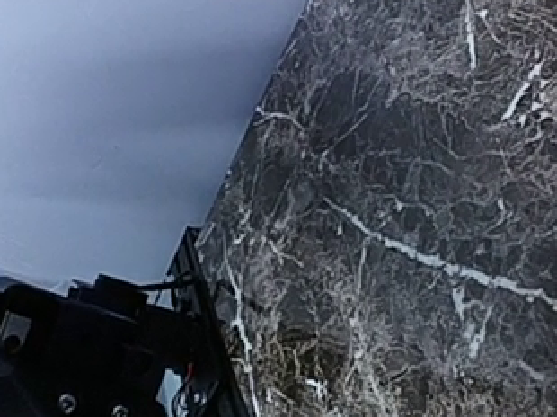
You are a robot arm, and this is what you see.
Operator: distance from camera to the spot at (79, 372)? In m, please. Tell me briefly.
Robot: 0.199 m.
Operator: Along the optical axis, what's the offset from the spot at (148, 374) to the spot at (229, 13)? In m, please. Tell me briefly.
Robot: Roughly 0.503 m.
Operator: What's the depth of the spot at (428, 124) in this frame? In m, please. Tell me briefly.
Robot: Estimated at 0.398 m.
Operator: Estimate how far from the lens the spot at (304, 26) is. In m, please. Tell me briefly.
Robot: 0.672 m.
